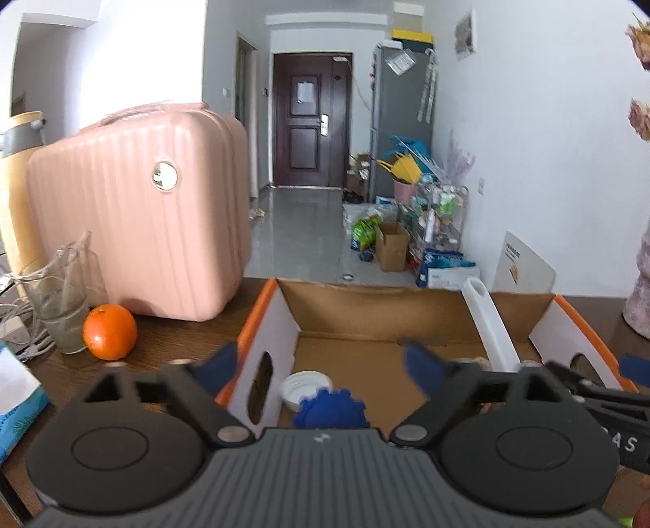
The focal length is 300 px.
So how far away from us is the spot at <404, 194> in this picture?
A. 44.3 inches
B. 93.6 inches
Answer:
B
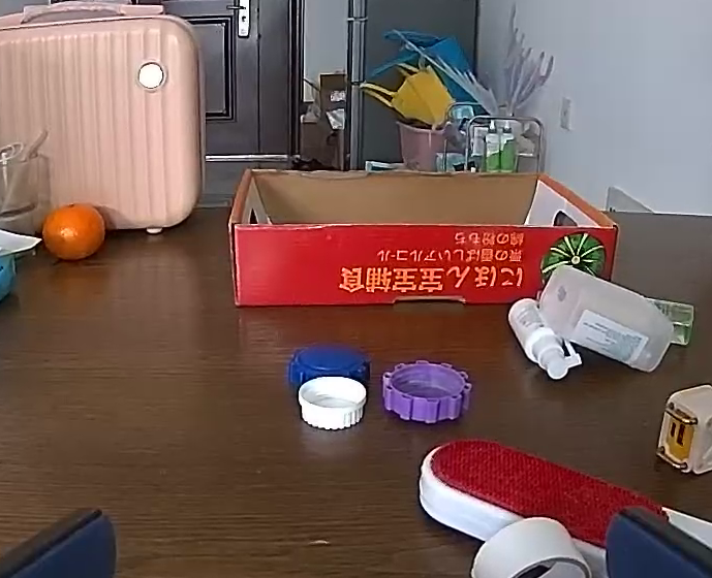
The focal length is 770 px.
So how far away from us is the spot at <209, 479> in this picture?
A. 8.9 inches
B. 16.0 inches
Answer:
B
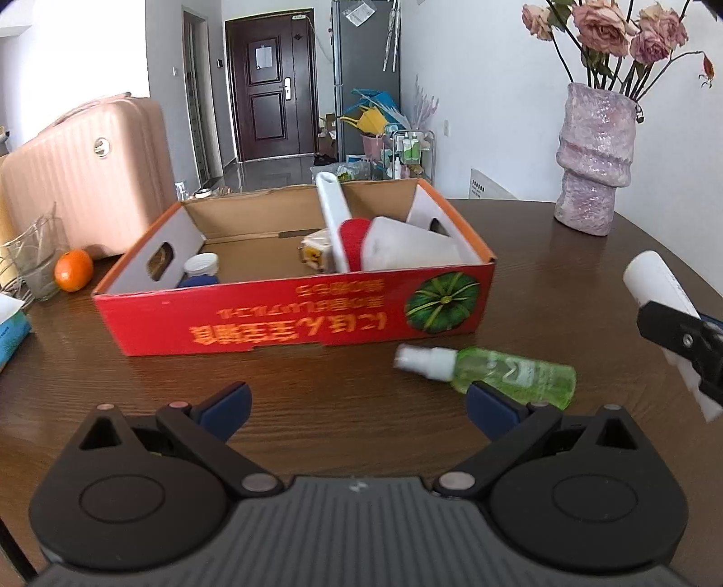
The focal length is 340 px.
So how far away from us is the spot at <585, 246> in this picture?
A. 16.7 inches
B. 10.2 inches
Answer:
A
